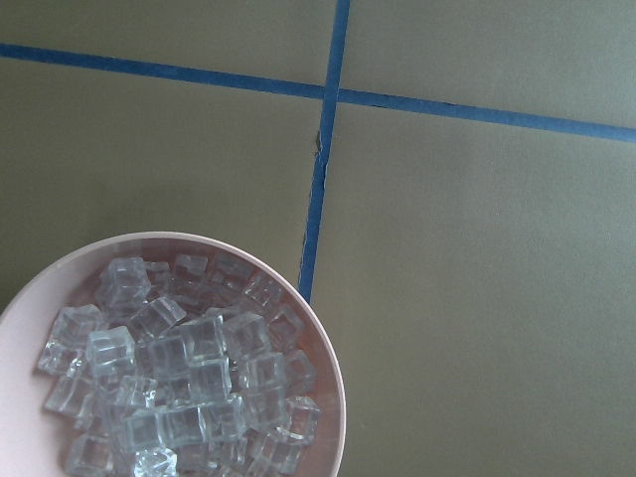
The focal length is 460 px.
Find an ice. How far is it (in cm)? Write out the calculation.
Position in the image: (243, 330)
Edges: (239, 315), (251, 355)
Apparent size = √((251 - 239)² + (355 - 315)²) = 42 px
Real size ≈ 2.6 cm
Depth = focal length × real size / apparent size = 460 × 2.6 / 42 = 28.5 cm
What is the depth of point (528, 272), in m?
0.35
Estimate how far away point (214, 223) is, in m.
0.35
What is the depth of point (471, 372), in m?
0.35
